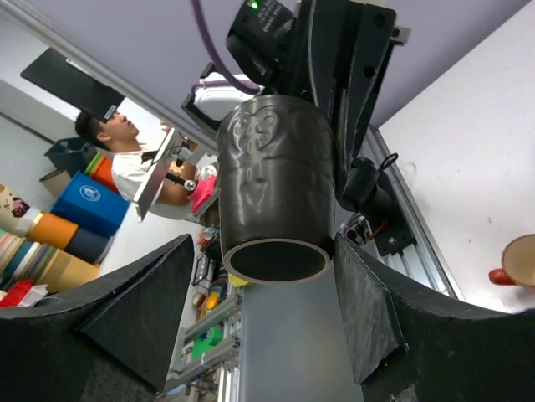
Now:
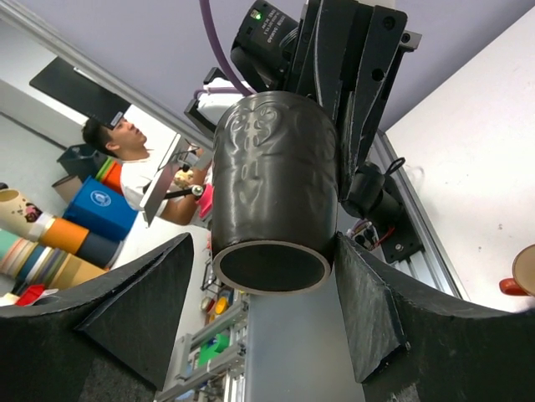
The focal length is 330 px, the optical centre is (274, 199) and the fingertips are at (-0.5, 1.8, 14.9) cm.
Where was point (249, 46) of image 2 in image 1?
[245, 35]
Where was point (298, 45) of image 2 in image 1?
[293, 43]
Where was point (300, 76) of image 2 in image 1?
[295, 72]
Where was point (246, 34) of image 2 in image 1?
[242, 23]
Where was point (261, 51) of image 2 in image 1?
[256, 40]
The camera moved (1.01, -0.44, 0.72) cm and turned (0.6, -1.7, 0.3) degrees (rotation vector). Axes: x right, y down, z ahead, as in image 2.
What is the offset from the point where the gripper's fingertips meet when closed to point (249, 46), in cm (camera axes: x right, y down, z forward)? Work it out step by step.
In image 1: (245, 35)
Lens distortion: small
With the camera's turn undone = (245, 35) rotated by (-0.6, 1.7, -0.3) degrees = (254, 40)
Parallax in y = 40 − 46 = -6 px, too small to triangulate
Estimated depth ≈ 28.1 cm
Right of the camera = (x − centre x) × depth / focal length = (249 − 274) × 28.1 / 330 = -2.1 cm
Down from the camera = (y − centre y) × depth / focal length = (46 − 199) × 28.1 / 330 = -13.0 cm
Offset = (right, down, depth) − fingertips = (-2.1, -13.0, 28.1) − (-0.5, 1.8, 14.9) = (-1.6, -14.8, 13.2) cm
Would the fingertips close on that exact spot? no
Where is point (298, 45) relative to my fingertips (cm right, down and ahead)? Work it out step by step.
In image 1: (293, 43)
Lens distortion: small
With the camera's turn undone = (293, 43) rotated by (-0.6, 1.7, -0.3) degrees = (302, 47)
Parallax in x = 302 − 298 = 4 px, too small to triangulate
Estimated depth ≈ 21.5 cm
Right of the camera = (x − centre x) × depth / focal length = (298 − 274) × 21.5 / 330 = 1.6 cm
Down from the camera = (y − centre y) × depth / focal length = (45 − 199) × 21.5 / 330 = -10.0 cm
Offset = (right, down, depth) − fingertips = (1.6, -10.0, 21.5) − (-0.5, 1.8, 14.9) = (2.1, -11.8, 6.6) cm
Would the fingertips close on that exact spot? no
